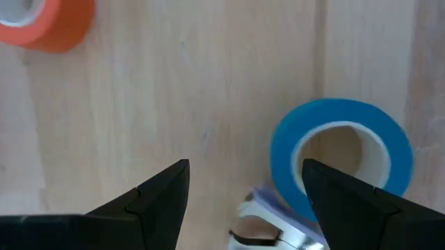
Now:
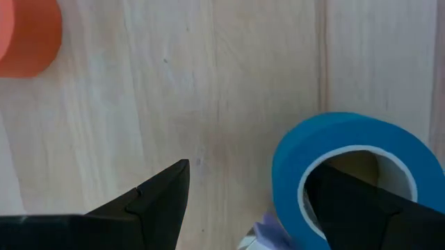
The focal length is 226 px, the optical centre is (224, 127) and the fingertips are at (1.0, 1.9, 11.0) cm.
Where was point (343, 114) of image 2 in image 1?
[334, 99]
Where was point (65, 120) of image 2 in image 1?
[88, 93]
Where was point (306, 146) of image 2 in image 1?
[301, 120]
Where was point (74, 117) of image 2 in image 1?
[97, 90]
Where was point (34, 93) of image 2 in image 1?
[62, 66]
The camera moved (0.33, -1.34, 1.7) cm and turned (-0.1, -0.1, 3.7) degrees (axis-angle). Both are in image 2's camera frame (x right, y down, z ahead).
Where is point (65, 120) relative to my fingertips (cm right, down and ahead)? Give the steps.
Same point in image 1: (88, 93)
Lens distortion: small
With the camera's turn undone = (88, 93) rotated by (0.1, 0.1, -3.7) degrees = (87, 101)
Disparity in x = 87 - 65 = 22 px
Pixels from centre = 87 - 224 = -137 px
Depth = (focal length · move right - pixels from centre · move ahead) / disparity = (226 · 0.33 - (-137) · 1.7) / 22 = (74.58 - (-232.9)) / 22 = 307.48 / 22 = 14.0 cm
Right of the camera ≈ -10.0 cm
Down from the camera ≈ -0.4 cm
Offset = (right, down, depth) - fingertips = (-10.0, -0.4, 14.0) - (1.0, 1.9, 11.0) = (-11.0, -2.3, 3.0) cm
Between the fingers? no
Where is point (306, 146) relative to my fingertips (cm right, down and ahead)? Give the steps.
Same point in image 1: (301, 120)
Lens distortion: small
With the camera's turn undone = (301, 120) rotated by (0.1, 0.1, -3.7) degrees = (301, 115)
Disparity in y = 115 - 146 = -31 px
Pixels from centre = 115 - 127 = -12 px
Depth = (focal length · move down - pixels from centre · move ahead) / disparity = (226 · (-1.34) - (-12) · 1.7) / (-31) = (-302.84 - (-20.4)) / (-31) = -282.44 / (-31) = 9.1 cm
Right of the camera = (x - centre x) · depth / focal length = (306 - 224) · 9.1 / 226 = 3.3 cm
Down from the camera = (y - centre y) · depth / focal length = (146 - 127) · 9.1 / 226 = 0.8 cm
Offset = (right, down, depth) - fingertips = (3.3, 0.8, 9.1) - (1.0, 1.9, 11.0) = (2.3, -1.1, -1.9) cm
Between the fingers? maybe
